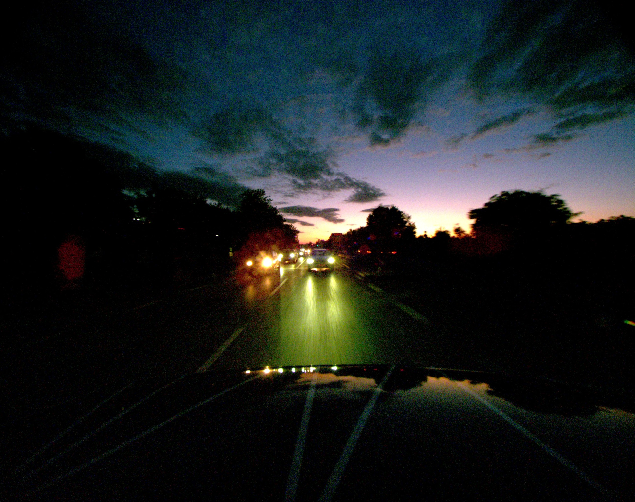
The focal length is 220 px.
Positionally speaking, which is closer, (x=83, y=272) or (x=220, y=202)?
(x=83, y=272)

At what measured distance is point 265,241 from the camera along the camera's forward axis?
57.0 meters

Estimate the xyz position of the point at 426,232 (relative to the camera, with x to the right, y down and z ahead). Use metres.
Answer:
(16.11, -3.22, 33.36)

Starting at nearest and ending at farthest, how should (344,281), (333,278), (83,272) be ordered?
(344,281), (333,278), (83,272)

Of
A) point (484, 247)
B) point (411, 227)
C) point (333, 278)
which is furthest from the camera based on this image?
point (411, 227)

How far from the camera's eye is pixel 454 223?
30.0 m

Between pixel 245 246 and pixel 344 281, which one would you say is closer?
pixel 344 281

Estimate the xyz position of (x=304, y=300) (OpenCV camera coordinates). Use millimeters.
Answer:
(-462, 1492, 7117)

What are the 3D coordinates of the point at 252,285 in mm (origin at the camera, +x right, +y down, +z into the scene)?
(-3105, 1488, 10527)

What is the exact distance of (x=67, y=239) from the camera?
66.9 feet

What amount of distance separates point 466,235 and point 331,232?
86.8ft

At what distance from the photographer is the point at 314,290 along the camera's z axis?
8419mm

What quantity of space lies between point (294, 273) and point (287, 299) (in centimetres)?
758

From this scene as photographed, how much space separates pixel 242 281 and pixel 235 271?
661 centimetres

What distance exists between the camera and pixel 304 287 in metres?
9.44

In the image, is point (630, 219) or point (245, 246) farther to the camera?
point (630, 219)

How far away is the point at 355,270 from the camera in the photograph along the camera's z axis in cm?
1465

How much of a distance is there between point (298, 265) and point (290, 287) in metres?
12.2

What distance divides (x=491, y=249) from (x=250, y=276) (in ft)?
82.5

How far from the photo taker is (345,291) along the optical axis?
822cm

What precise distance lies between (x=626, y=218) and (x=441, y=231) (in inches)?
2077

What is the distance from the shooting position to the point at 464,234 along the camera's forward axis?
30424 millimetres

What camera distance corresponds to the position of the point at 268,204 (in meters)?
53.7
